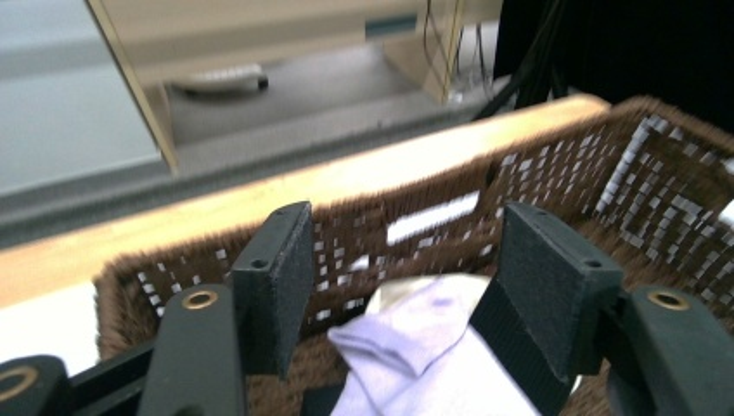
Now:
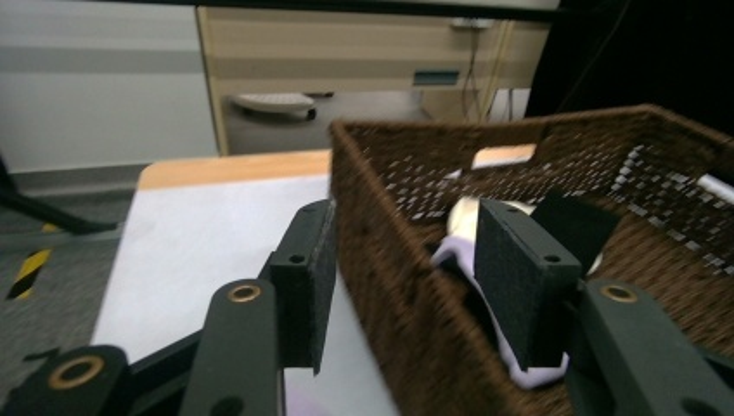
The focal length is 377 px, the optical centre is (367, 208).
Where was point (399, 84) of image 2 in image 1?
[349, 41]
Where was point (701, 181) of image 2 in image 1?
[723, 215]
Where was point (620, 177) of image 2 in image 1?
[605, 195]
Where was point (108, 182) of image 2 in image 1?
[38, 203]
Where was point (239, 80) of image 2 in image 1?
[161, 65]
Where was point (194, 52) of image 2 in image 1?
[95, 40]
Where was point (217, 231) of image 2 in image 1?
hidden
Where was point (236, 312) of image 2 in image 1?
on the gripper
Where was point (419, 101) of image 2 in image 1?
[382, 49]
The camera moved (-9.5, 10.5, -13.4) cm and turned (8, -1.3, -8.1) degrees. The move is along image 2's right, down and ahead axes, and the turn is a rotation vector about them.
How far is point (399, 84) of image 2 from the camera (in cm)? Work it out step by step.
Same point in image 1: (349, 41)
Lens distortion: small
Without the rotation = (349, 41) rotated by (-8, 1.3, 8.1) degrees = (377, 100)
Disparity in x = 377 - 399 = -22 px
Pixels from centre = 377 - 367 = 10 px
Depth = (focal length × move right - pixels from centre × move ahead) / disparity = (377 × (-9.5) - 10 × (-13.4)) / (-22) = (-3581.5 - (-134)) / (-22) = -3447.5 / (-22) = 156.7 cm
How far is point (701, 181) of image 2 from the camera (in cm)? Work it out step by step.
Same point in image 1: (723, 215)
Lens distortion: small
Without the rotation = (723, 215) rotated by (-8, 1.3, 8.1) degrees = (739, 322)
Disparity in y = 322 - 181 = 141 px
Pixels from centre = 322 - 208 = 114 px
Depth = (focal length × move down - pixels from centre × move ahead) / disparity = (377 × 10.5 - 114 × (-13.4)) / 141 = (3958.5 - (-1527.6)) / 141 = 5486.1 / 141 = 38.9 cm
